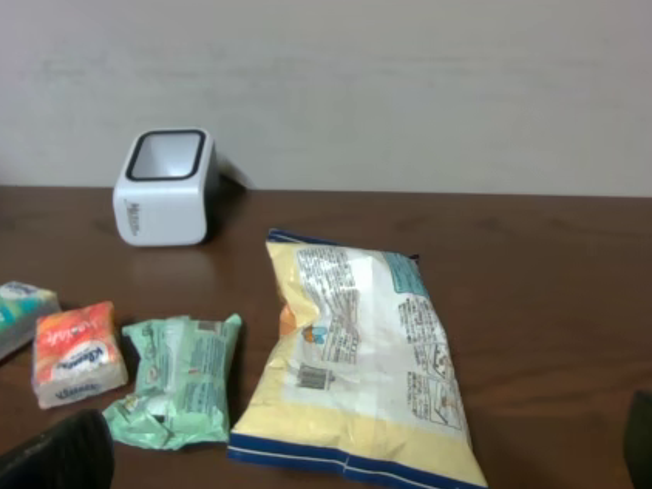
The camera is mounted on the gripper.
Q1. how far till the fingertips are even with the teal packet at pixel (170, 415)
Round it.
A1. About 14 centimetres along the axis.

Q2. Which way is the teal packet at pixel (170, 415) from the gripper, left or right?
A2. Going by the photo, left.

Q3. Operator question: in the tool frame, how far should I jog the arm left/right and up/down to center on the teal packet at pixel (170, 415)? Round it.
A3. You'd move 10 centimetres left and 12 centimetres down.

